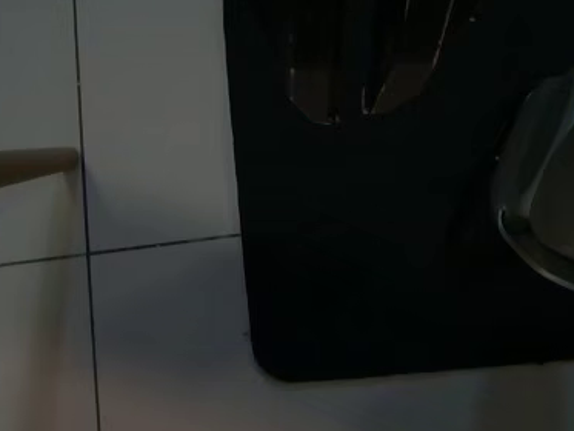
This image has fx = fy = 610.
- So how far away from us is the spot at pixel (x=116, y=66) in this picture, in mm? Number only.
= 652
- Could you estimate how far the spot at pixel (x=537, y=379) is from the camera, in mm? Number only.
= 545
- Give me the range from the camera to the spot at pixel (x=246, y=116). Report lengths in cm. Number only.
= 61.4
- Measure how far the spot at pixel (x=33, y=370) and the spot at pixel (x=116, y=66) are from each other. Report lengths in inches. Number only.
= 13.1
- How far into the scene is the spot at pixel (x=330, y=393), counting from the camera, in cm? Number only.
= 58.2
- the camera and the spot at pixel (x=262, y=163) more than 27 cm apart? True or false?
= true
